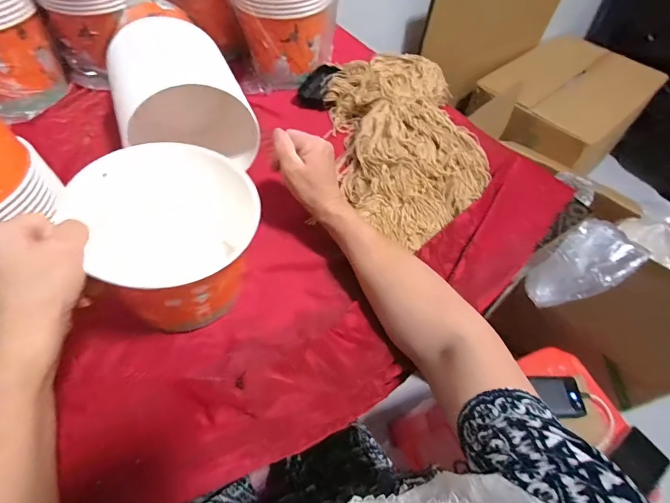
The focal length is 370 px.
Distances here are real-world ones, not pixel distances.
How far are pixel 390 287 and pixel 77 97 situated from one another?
2.186ft

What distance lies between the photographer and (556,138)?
4.117 feet

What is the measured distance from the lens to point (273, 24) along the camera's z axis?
2.004 feet

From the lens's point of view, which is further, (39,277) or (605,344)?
(605,344)

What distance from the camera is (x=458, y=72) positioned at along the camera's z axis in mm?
1492

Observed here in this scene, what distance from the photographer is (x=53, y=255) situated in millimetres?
279

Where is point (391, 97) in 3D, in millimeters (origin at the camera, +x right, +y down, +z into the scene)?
(90, -244, 585)

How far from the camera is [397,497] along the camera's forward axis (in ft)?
1.006

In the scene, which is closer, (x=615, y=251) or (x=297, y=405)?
(x=297, y=405)

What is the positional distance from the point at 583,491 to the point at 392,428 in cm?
86.9

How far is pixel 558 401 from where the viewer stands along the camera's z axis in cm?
70.8

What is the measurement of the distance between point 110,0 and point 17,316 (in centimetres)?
55.2

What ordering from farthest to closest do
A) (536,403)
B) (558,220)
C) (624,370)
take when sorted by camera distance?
(624,370)
(558,220)
(536,403)

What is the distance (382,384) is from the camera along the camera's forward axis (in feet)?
1.359

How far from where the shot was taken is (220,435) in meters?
0.362

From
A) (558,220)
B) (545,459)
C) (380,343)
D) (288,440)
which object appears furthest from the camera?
(558,220)

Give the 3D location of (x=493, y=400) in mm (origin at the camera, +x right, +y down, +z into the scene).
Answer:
(129, 121, 302)

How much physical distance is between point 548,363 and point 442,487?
60.2 centimetres

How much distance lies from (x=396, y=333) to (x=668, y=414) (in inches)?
53.13

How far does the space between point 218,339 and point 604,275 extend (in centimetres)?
67.2

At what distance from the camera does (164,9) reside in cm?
59.1

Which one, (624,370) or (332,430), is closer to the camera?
(332,430)

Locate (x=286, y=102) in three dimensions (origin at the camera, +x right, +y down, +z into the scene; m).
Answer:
(-0.090, -0.275, 0.686)
